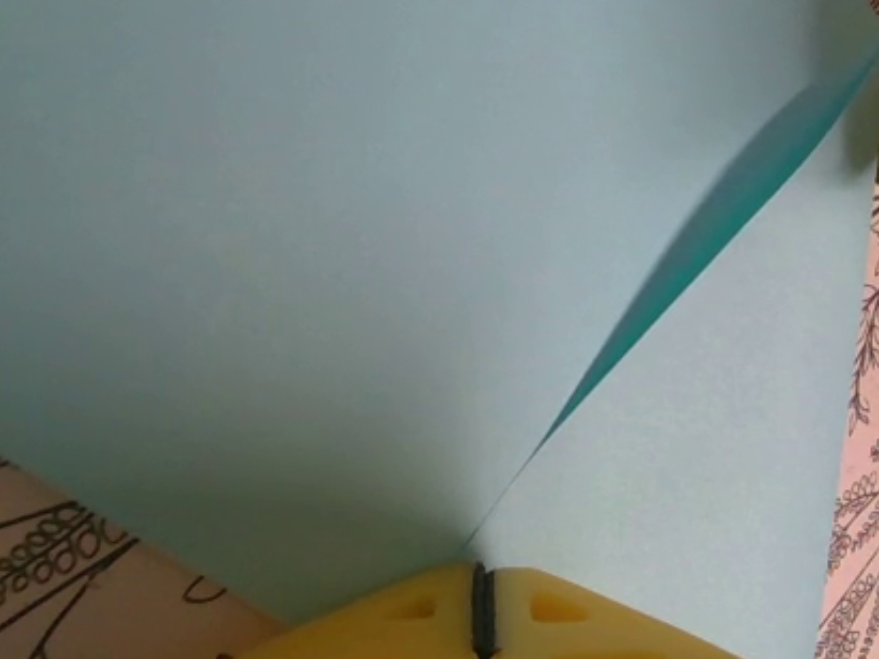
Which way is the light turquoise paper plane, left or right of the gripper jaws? For the light turquoise paper plane, it's left.
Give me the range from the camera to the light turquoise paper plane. It's about 2.8 in away.
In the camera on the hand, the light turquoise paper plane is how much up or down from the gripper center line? A correction of 2.1 in up.
